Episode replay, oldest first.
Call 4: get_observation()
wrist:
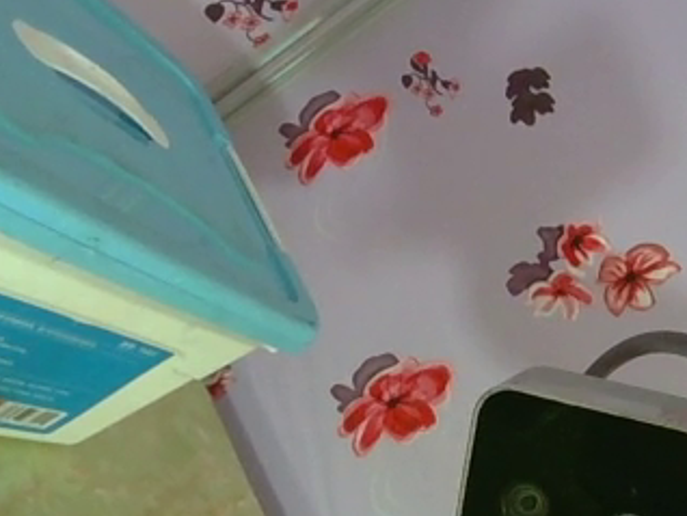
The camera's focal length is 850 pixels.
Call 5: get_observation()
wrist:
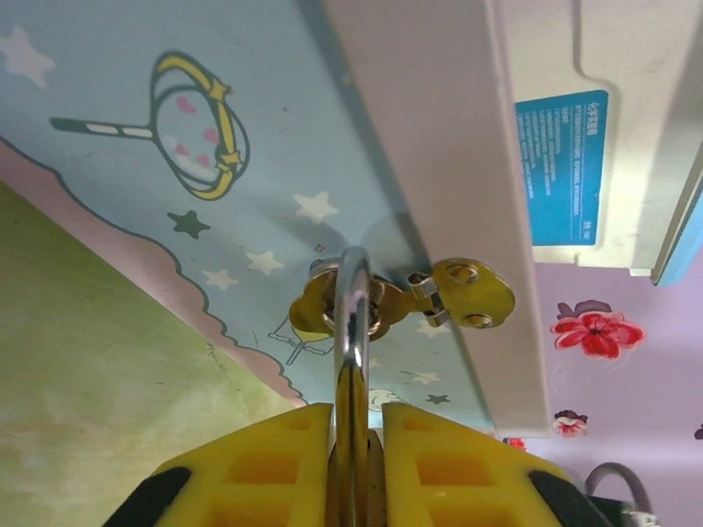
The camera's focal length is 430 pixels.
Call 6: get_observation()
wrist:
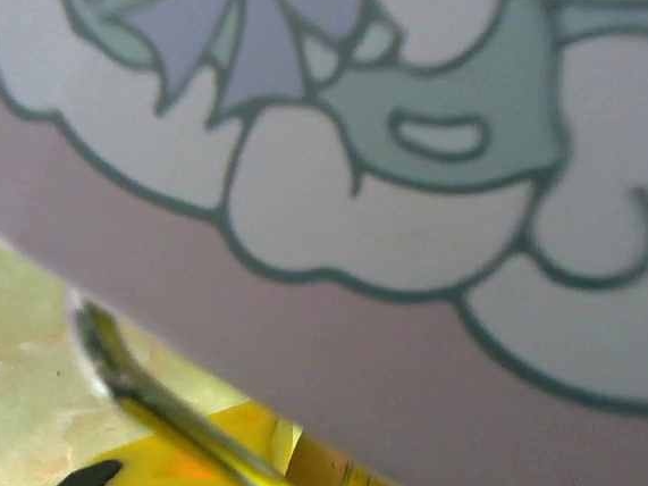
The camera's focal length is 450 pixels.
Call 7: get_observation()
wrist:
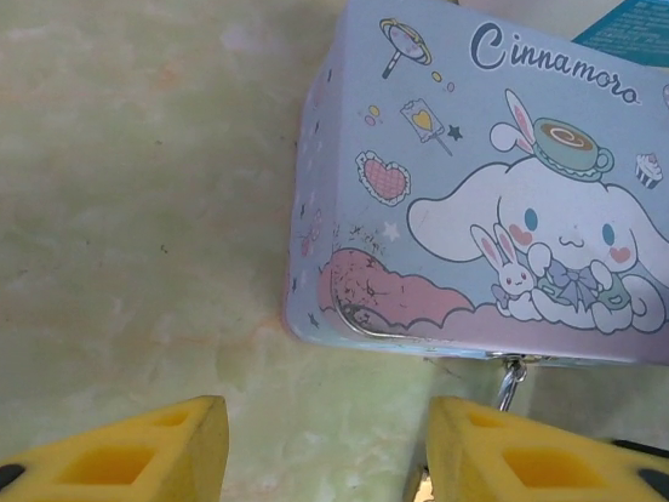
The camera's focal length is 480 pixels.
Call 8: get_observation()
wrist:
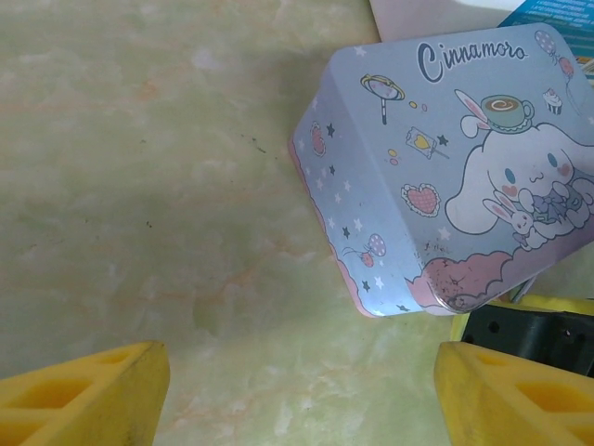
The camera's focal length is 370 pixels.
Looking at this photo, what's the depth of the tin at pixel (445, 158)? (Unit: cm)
16.8
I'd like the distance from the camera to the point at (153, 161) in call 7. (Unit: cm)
20.4
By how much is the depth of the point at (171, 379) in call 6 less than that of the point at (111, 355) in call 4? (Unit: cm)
33.9
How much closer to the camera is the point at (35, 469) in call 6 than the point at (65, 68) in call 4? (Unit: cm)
28.8
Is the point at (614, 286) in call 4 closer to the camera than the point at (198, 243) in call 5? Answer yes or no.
No.
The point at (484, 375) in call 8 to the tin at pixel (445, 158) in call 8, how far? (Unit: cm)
11.8
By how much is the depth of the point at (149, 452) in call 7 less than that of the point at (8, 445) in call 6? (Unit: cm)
6.2
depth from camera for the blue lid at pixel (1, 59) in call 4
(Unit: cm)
36.3
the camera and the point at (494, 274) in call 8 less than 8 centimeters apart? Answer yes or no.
No.
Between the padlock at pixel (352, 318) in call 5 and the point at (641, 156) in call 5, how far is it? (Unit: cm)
25.8
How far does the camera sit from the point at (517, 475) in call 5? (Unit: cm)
6.2
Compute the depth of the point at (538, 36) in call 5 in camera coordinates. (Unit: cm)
19.8
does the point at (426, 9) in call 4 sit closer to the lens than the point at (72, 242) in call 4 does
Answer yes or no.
No.
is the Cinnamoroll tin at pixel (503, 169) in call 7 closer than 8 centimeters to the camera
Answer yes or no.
No.
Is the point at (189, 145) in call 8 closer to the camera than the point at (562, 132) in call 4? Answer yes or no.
Yes.
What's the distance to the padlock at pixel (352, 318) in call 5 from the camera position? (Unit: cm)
6.9
